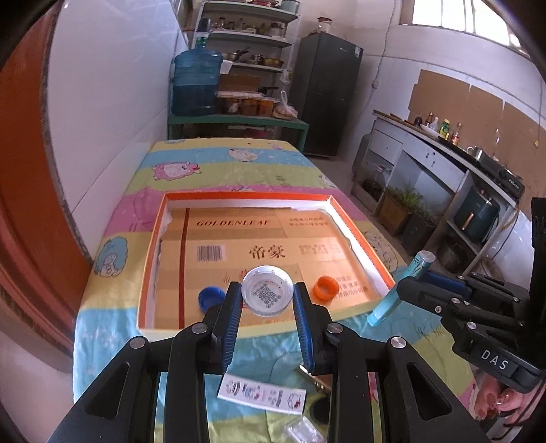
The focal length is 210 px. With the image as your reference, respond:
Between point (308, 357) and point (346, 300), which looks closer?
point (308, 357)

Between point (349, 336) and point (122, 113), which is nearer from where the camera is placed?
point (349, 336)

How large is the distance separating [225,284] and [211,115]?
1043 millimetres

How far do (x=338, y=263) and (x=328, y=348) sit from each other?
23.6 cm

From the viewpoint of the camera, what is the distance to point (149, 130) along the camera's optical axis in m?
0.543

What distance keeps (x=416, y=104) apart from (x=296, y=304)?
2140mm

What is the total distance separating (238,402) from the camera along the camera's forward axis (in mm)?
136

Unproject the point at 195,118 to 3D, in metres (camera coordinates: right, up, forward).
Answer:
(-0.390, 0.606, 0.940)

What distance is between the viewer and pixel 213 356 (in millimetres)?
67

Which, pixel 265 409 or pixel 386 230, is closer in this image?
pixel 265 409

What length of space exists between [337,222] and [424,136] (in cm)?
110.4

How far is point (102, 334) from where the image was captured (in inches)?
5.98

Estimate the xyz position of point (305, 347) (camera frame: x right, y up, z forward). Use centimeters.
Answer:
(1.5, -4.7, 7.7)

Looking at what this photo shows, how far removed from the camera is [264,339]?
19.5 cm

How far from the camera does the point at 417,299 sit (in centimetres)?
11.8

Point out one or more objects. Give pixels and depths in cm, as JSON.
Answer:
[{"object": "white round lid", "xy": [267, 295], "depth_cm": 12.2}, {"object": "shallow orange-rimmed cardboard tray", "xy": [152, 273], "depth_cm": 21.3}]

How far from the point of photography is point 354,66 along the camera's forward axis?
1.604m

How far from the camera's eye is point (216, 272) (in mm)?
244
